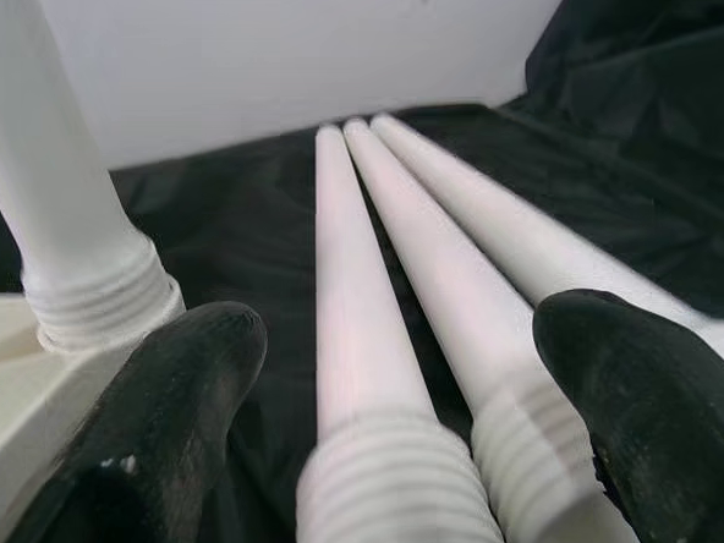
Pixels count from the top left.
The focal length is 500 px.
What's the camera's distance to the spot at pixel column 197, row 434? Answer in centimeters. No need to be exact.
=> around 7 centimeters
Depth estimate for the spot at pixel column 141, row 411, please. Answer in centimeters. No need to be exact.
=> around 6 centimeters
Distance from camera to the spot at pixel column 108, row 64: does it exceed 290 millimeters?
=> yes
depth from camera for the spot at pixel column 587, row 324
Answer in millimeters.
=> around 85 millimeters
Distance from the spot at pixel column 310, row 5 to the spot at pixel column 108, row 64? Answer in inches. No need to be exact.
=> around 7 inches
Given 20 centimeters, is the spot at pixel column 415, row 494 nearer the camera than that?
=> yes
